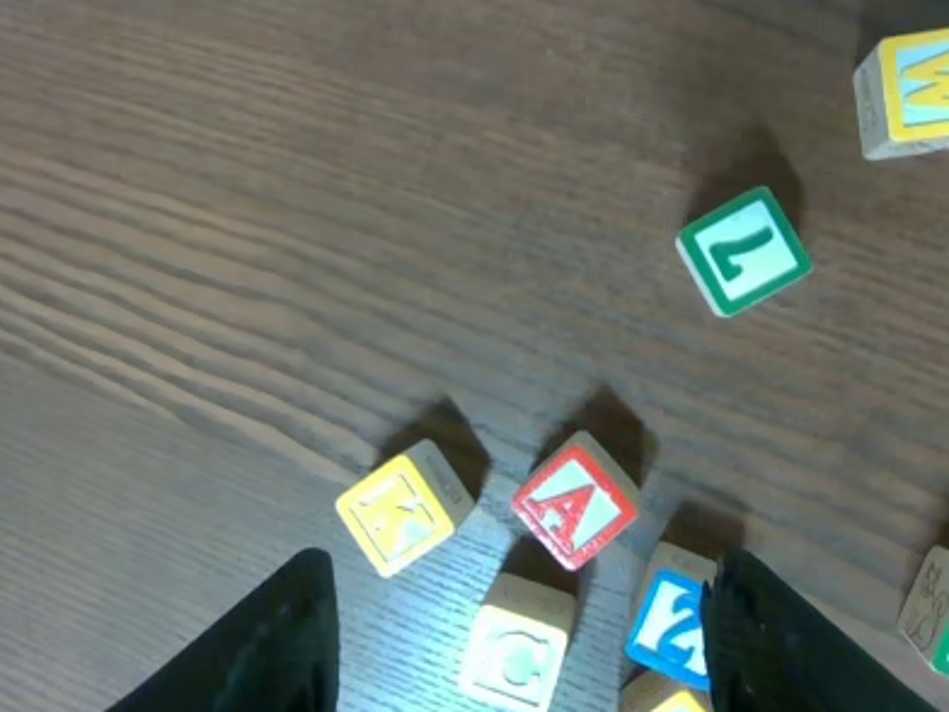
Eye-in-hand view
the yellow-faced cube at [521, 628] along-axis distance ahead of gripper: 107 millimeters
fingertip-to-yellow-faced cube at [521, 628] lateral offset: 3 millimeters right
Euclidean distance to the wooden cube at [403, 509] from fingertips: 162 millimeters
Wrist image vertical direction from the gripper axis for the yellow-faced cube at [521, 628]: Down
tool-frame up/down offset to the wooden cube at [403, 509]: 93 millimeters down
